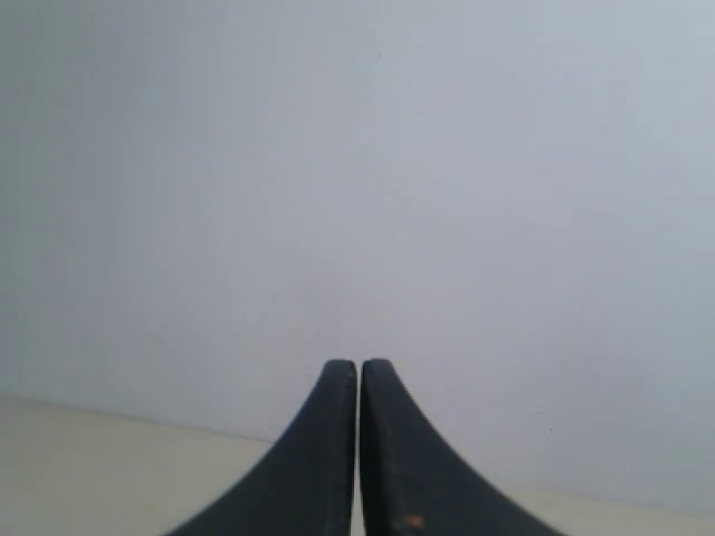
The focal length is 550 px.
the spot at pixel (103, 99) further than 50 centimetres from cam Yes
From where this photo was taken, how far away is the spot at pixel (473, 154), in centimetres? Roughly 63.7 centimetres.
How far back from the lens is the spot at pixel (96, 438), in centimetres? Approximately 73.4 centimetres.
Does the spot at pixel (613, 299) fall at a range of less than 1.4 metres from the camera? Yes
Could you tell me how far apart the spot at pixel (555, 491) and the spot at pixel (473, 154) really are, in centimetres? That's roughly 42.3 centimetres.
